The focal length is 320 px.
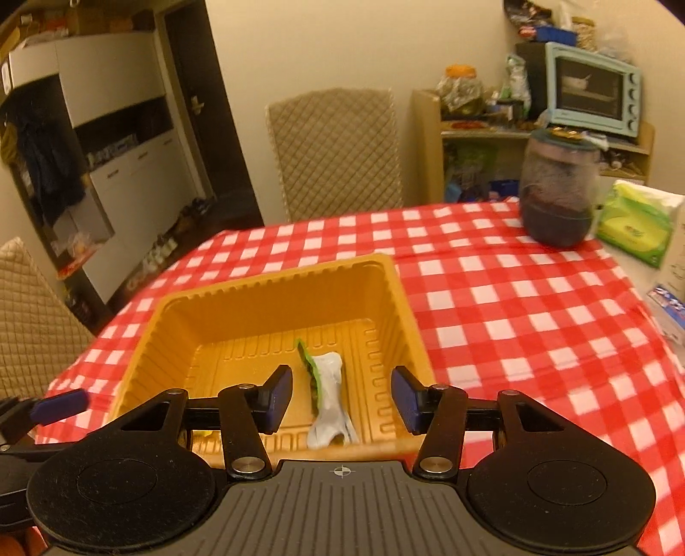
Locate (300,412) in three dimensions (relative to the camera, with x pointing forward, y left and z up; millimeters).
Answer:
(276, 38, -106)

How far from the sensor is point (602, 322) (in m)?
0.278

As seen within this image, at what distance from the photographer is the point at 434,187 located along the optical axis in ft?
3.334

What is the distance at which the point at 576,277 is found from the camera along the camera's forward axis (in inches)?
13.44

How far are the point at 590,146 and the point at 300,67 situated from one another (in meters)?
1.099

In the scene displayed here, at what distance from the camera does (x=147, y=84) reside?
6.398ft

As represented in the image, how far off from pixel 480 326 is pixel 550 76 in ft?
3.223

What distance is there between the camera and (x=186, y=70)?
223.1cm

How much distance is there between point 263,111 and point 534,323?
1.260 meters

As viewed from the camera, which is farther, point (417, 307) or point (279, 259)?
point (279, 259)

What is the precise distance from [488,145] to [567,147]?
3.218 feet

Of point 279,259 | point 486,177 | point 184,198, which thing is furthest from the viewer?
point 184,198

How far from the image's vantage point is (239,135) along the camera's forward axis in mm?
1205

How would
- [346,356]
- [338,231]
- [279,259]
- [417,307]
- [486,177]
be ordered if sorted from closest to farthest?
[346,356] → [417,307] → [279,259] → [338,231] → [486,177]

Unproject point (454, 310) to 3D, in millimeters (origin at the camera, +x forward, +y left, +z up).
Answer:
(343, -126, -16)

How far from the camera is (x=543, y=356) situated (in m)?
0.270

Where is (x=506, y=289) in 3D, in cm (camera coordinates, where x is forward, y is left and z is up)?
(35.1, -19.8, 0.7)

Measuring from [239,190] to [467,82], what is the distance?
2677 mm

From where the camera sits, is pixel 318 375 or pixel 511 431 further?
pixel 318 375

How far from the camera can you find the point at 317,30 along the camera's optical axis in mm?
902

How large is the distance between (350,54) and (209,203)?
231.9 centimetres

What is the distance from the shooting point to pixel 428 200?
3.689ft

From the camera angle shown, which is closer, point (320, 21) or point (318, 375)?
point (318, 375)
